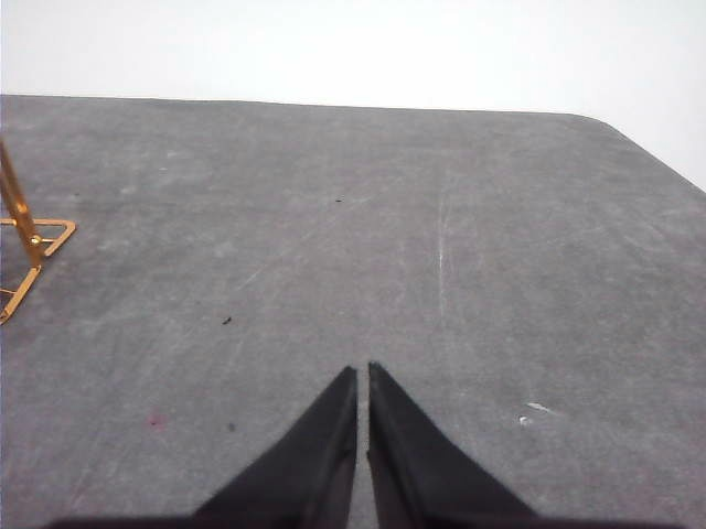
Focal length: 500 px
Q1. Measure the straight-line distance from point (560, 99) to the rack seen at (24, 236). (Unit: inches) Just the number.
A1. 25.8

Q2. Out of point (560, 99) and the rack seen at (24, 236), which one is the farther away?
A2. point (560, 99)

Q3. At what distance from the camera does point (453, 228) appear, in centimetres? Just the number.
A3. 42.1

